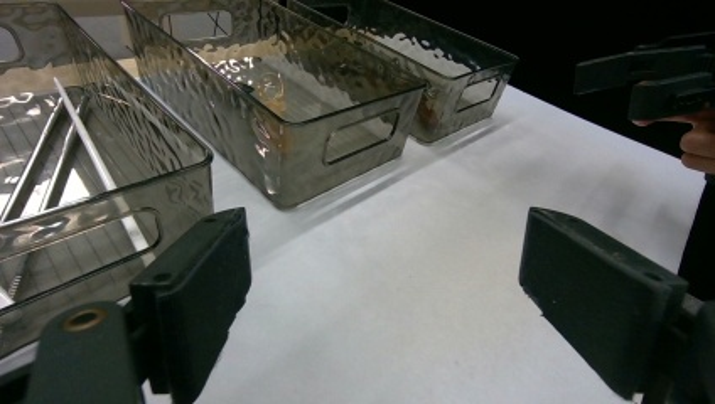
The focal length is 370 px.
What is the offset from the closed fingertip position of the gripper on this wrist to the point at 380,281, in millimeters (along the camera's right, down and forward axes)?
(6, 46, 132)

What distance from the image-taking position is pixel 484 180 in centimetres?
36.1

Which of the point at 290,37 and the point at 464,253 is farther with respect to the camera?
the point at 290,37

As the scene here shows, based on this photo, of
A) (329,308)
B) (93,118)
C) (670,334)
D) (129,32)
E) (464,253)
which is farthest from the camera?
(129,32)

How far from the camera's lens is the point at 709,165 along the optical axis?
28.6 centimetres

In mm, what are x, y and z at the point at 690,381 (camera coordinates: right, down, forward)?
(52, 28, 56)

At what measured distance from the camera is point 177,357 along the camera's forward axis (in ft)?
0.214

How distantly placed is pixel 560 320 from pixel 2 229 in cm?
18.9

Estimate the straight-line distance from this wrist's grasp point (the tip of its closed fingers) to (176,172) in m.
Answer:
0.120

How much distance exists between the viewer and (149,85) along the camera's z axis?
372mm

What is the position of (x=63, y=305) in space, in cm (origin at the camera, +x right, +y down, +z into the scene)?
(-14.3, 5.0, 17.6)

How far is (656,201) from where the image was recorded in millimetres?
392

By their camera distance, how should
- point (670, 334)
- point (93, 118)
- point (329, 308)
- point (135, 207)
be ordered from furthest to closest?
point (93, 118)
point (329, 308)
point (135, 207)
point (670, 334)

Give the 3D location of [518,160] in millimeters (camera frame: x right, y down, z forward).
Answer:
(178, -46, 404)

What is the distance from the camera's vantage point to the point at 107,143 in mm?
296

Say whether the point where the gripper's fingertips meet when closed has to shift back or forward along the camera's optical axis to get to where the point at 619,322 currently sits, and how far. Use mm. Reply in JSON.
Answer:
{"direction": "back", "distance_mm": 47}

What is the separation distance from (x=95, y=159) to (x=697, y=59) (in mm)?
450

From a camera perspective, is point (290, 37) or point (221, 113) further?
point (290, 37)

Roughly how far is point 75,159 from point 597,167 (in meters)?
0.519

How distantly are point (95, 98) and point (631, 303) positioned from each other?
0.406m

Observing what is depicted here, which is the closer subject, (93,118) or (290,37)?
(93,118)

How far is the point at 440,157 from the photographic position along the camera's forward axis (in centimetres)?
38.0

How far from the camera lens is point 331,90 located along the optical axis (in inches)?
16.03

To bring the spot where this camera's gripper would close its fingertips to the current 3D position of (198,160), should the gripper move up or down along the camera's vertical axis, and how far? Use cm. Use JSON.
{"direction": "up", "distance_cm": 3.1}

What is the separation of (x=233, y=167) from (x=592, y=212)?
33.8 cm

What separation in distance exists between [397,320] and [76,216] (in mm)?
174

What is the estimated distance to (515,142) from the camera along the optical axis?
436mm
